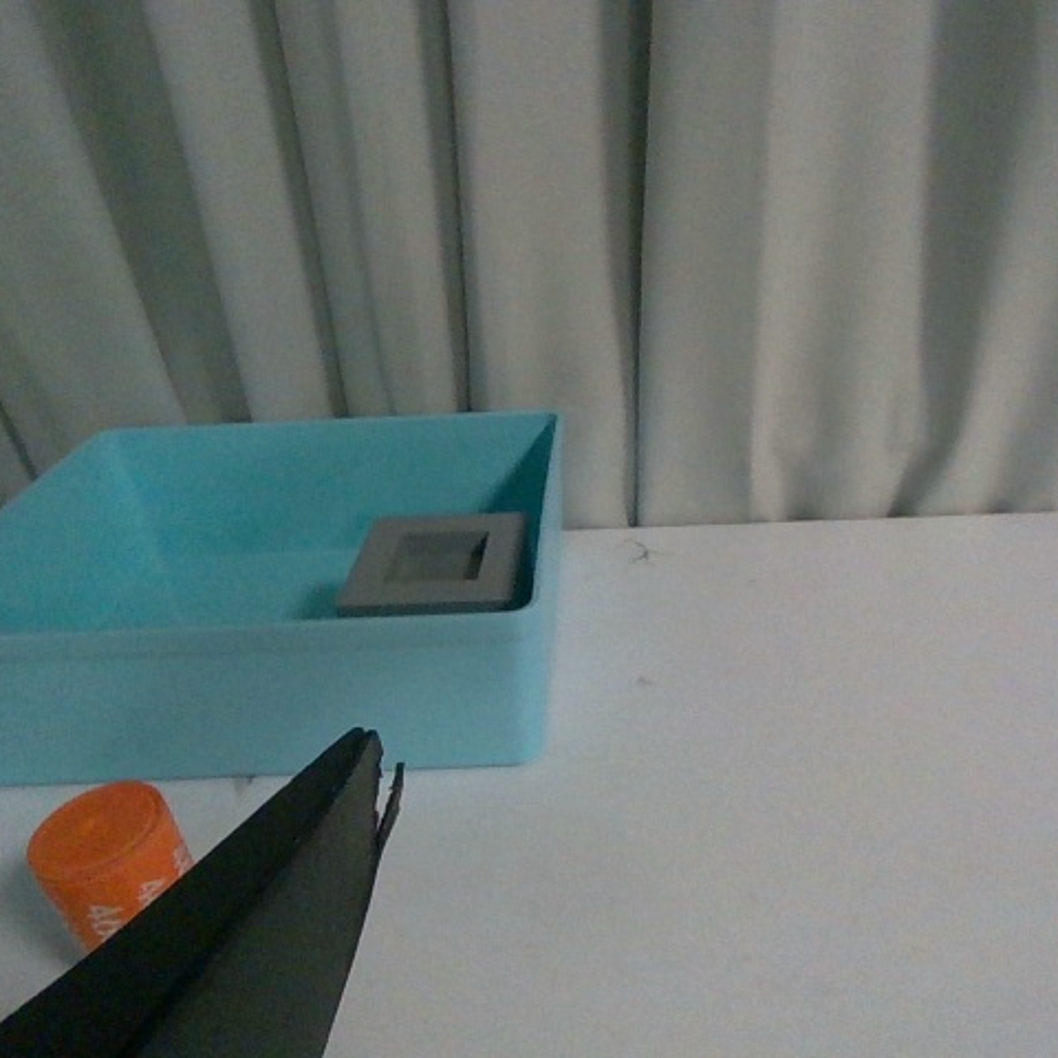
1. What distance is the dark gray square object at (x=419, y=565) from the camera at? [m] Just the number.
0.482
